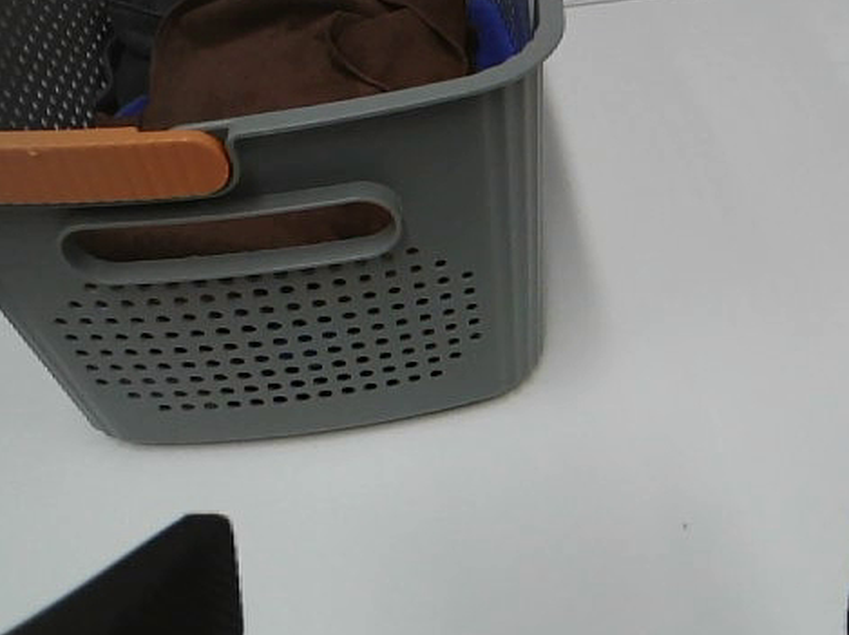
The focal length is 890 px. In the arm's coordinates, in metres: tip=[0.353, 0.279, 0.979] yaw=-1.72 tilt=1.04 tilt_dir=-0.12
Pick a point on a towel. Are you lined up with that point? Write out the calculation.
Towel: at (315, 35)
Spot straight below the gripper: below the picture
Gap right in the picture ~ -0.132 m
Gap up in the picture ~ 0.394 m
Picture right, in the arm's axes = (cos(yaw), sin(yaw)) = (cos(-1.72), sin(-1.72)) = (-0.149, -0.989)
Picture up, in the arm's axes = (-sin(yaw), cos(yaw)) = (0.989, -0.149)
Move = gap right * picture right + gap up * picture up = -0.132 * (-0.149, -0.989) + 0.394 * (0.989, -0.149) = (0.409, 0.072) m
New position = tip + move = (0.353, 0.279) + (0.409, 0.072) = (0.762, 0.351) m
Distance to move = sqrt(0.409**2 + 0.072**2) = 0.415 m
Lined up (within 0.02 m)? 0.415 >= 0.02, so no
